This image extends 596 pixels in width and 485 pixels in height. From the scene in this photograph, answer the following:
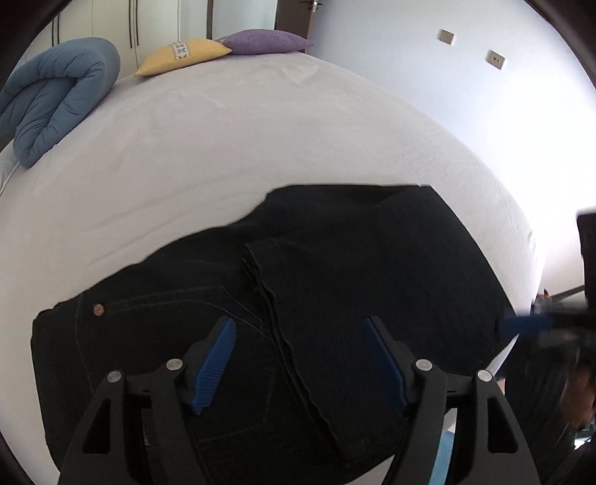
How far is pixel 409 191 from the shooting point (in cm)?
25.3

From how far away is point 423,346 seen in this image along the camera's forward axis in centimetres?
16.7

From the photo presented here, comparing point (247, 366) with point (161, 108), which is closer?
point (247, 366)

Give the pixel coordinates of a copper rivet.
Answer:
(98, 309)

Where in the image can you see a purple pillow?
[264,41]

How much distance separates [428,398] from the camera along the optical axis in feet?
0.172

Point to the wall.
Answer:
(447, 74)

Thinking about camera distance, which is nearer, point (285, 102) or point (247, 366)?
point (247, 366)

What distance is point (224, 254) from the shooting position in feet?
0.653

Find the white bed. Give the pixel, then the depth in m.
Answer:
(224, 149), 0.292 m

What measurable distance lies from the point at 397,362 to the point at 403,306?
124mm

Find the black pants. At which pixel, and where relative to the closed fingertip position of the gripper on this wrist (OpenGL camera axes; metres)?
(335, 298), offset (0.030, 0.002, -0.050)

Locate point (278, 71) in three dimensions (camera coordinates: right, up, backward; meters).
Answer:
(-0.061, 0.572, -0.528)

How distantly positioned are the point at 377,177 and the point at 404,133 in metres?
0.186

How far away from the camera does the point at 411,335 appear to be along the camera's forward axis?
0.172m

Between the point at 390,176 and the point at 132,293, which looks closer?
the point at 132,293

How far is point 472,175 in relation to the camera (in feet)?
1.102

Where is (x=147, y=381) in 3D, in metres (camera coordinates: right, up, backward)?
(-0.056, -0.046, -0.062)

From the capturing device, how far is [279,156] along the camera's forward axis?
0.290 meters

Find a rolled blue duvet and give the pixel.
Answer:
[56, 96]

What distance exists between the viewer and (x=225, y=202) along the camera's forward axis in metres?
0.243

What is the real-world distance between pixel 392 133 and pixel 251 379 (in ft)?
1.465

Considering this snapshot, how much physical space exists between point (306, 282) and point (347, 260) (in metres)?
0.045
